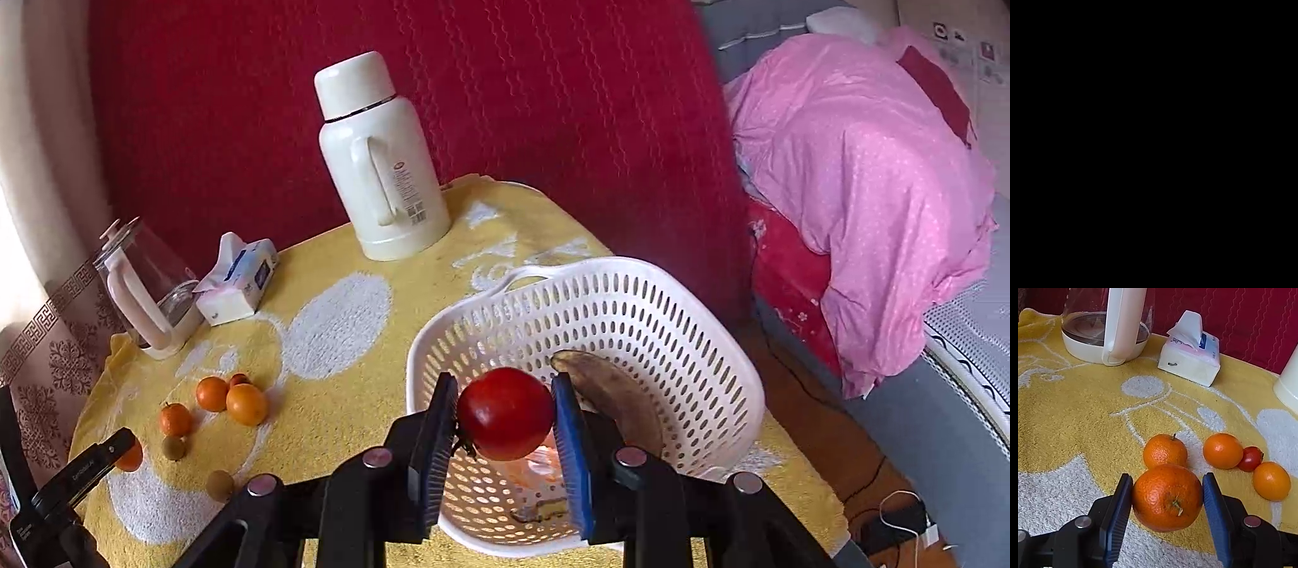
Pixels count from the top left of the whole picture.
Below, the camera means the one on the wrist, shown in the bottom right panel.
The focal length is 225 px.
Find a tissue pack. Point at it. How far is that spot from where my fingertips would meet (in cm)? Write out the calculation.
Where the fingertips would meet: pixel (1166, 480), depth: about 13.1 cm
Tissue pack: pixel (1191, 353), depth: about 32.8 cm
Forward = object depth - fingertip depth = 32.8 - 13.1 = 19.7 cm
Right of the fingertips: about 3.7 cm
Down from the fingertips: about -13.9 cm
Total distance = sqrt(forward^2 + right^2 + down^2) = sqrt(19.7^2 + 3.7^2 + (-13.9)^2) = 24.4 cm
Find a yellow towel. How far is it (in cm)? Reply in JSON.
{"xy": [1024, 436], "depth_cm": 18.2}
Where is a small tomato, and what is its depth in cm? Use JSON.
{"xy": [1251, 458], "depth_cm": 22.8}
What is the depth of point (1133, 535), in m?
0.154
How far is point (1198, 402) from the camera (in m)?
0.308
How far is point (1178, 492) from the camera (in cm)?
10.8
